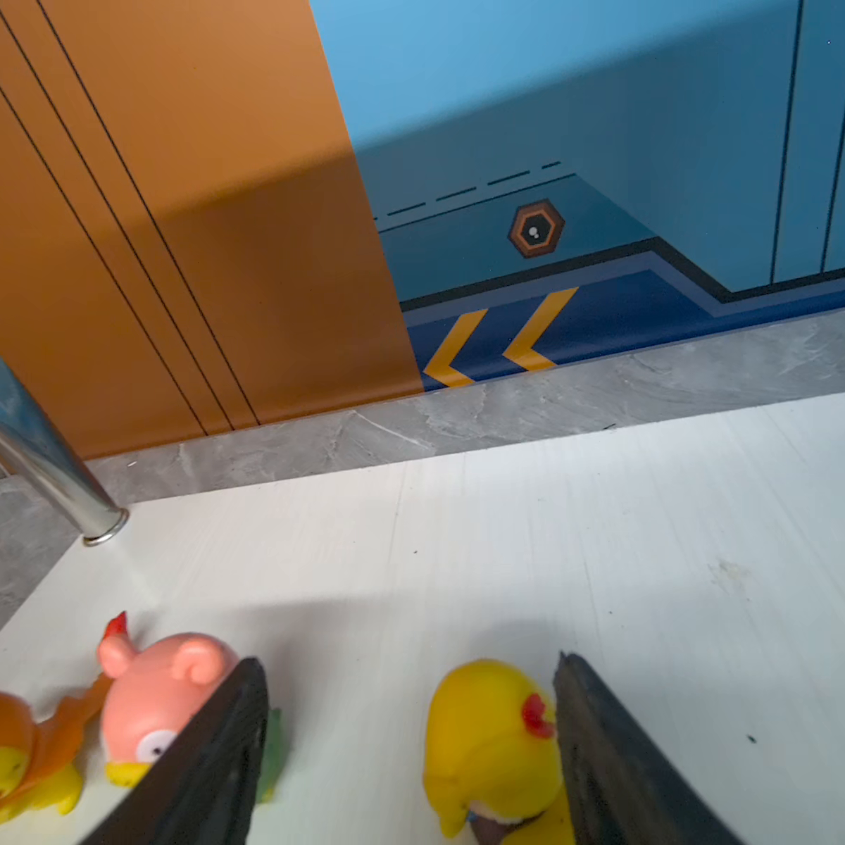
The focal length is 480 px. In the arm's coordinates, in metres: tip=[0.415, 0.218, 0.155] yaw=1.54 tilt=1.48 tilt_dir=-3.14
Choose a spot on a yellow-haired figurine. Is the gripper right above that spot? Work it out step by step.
Yellow-haired figurine: at (493, 758)
Spot straight below the gripper: (444, 756)
Error right in the picture ~ 0.012 m
Error up in the picture ~ -0.002 m
Picture right, in the arm's axes = (cos(yaw), sin(yaw)) = (cos(1.54), sin(1.54)) = (0.031, 1.000)
Picture up, in the arm's axes = (-sin(yaw), cos(yaw)) = (-1.000, 0.031)
Move = error right * picture right + error up * picture up = 0.012 * (0.031, 1.000) + (-0.002) * (-1.000, 0.031) = (0.002, 0.012) m
New position = tip + move = (0.415, 0.218) + (0.002, 0.012) = (0.417, 0.230) m
Length of the move = sqrt(0.002**2 + 0.012**2) = 0.012 m
Lined up (within 0.02 m)? 0.012 < 0.02, so yes
